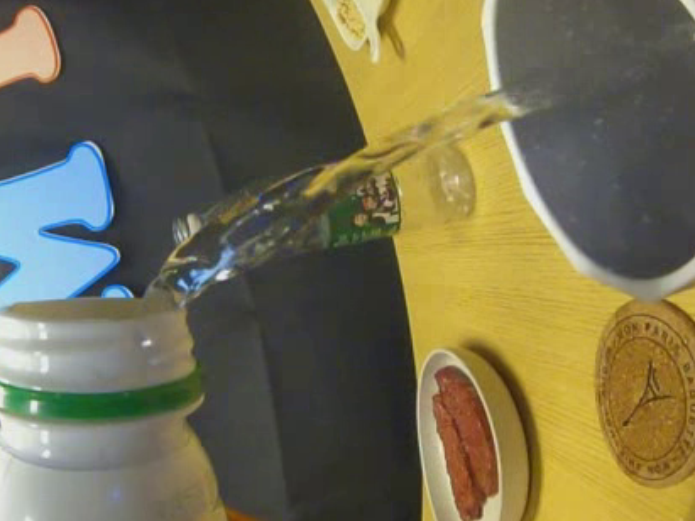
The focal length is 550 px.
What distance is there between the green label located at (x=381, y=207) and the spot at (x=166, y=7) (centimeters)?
61.9 centimeters
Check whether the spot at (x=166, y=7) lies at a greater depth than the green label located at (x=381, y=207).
Yep
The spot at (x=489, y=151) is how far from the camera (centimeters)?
33.4 centimeters
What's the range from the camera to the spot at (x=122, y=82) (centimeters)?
72.3 centimeters
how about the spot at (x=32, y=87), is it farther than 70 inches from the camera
Nope
